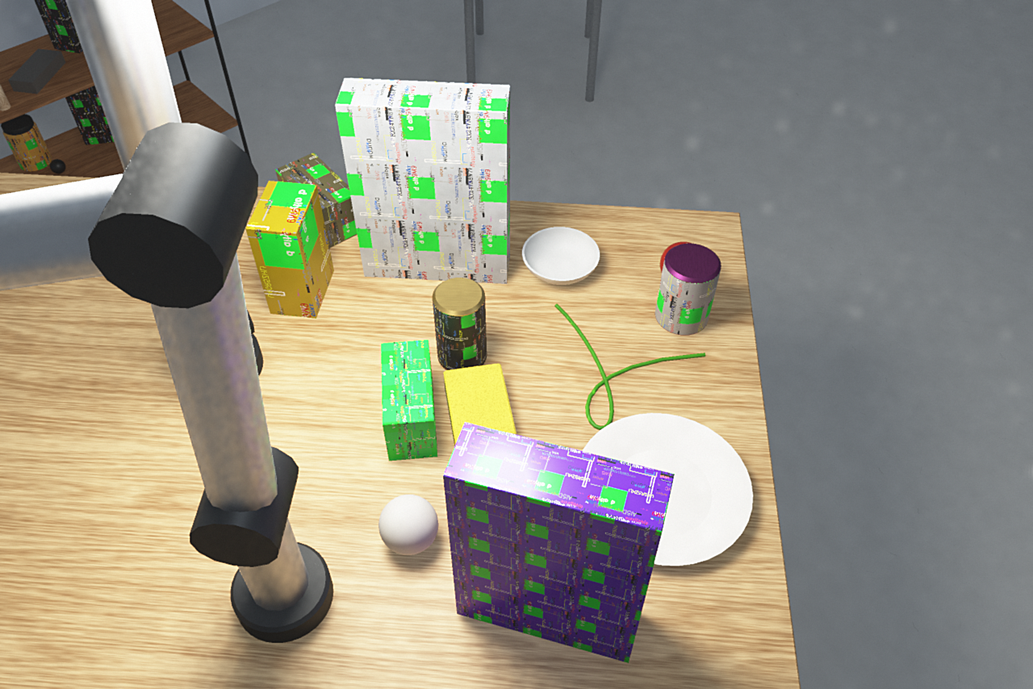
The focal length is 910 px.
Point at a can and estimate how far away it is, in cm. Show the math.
Position in the image: (687, 288)
Opposite edges: (676, 333), (697, 244)
Span in pixels = sqrt((697 - 676)^2 + (333 - 244)^2) = 91 px
Real span ≈ 12.3 cm
Distance from the camera = focal length * real span / span in pixels = 910 * 12.3 / 91 = 123.0 cm
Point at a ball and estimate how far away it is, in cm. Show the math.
Position in the image: (408, 524)
Opposite edges: (408, 494), (408, 554)
Span in pixels = 554 - 494 = 60 px
Real span ≈ 6.4 cm
Distance from the camera = focal length * real span / span in pixels = 910 * 6.4 / 60 = 97.1 cm
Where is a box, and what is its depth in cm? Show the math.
Position in the image: (428, 177)
Opposite edges: (348, 181), (509, 181)
Span in pixels = 509 - 348 = 161 px
Real span ≈ 21.1 cm
Distance from the camera = focal length * real span / span in pixels = 910 * 21.1 / 161 = 119.3 cm
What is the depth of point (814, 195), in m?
2.632
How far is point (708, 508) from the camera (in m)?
1.069
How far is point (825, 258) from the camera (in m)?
2.461
